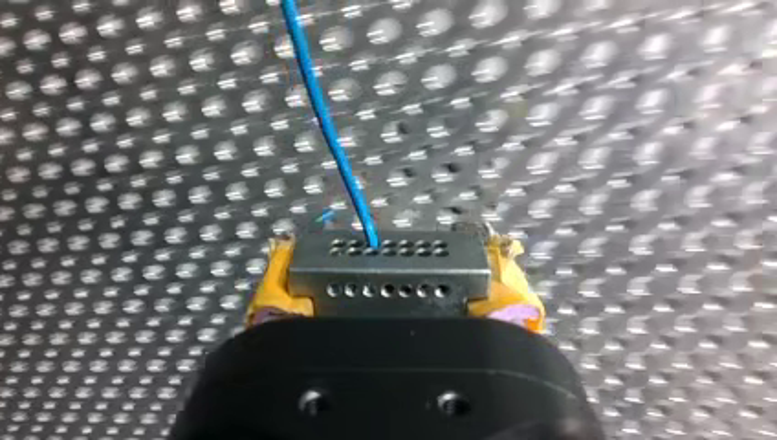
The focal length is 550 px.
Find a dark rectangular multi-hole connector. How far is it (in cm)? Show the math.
Location: (416, 277)
Endpoints: (290, 274), (490, 274)
Apparent span = 490 - 290 = 200 px
True span ≈ 4.3 cm
Distance from the camera = focal length * true span / apparent span = 550 * 4.3 / 200 = 11.8 cm
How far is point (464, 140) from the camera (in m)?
0.230
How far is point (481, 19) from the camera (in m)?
0.209
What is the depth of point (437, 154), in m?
0.235
